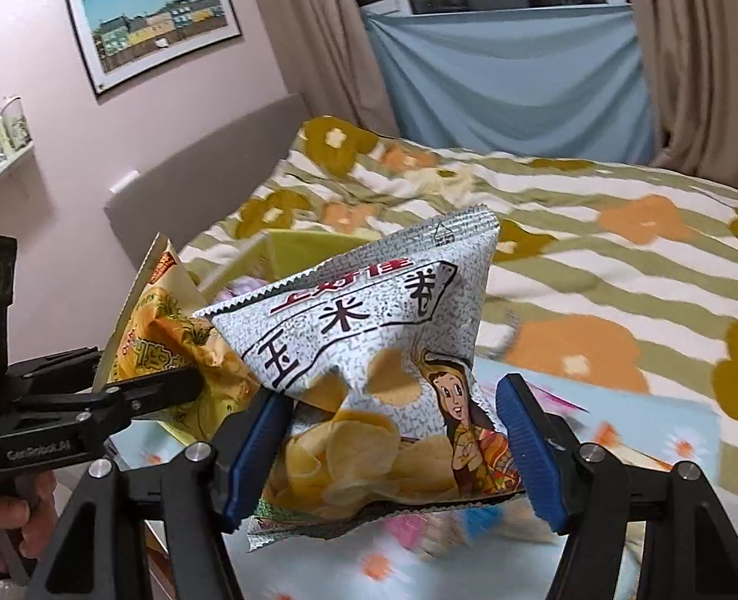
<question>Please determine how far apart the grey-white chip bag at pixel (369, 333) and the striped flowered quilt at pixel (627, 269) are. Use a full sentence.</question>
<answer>distance from the grey-white chip bag at pixel (369, 333) to the striped flowered quilt at pixel (627, 269) is roughly 802mm</answer>
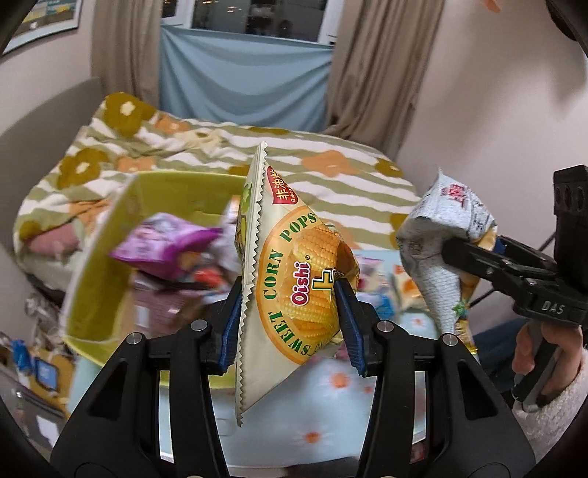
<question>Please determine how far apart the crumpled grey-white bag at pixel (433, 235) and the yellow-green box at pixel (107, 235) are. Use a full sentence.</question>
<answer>distance from the crumpled grey-white bag at pixel (433, 235) to the yellow-green box at pixel (107, 235) is roughly 384mm</answer>
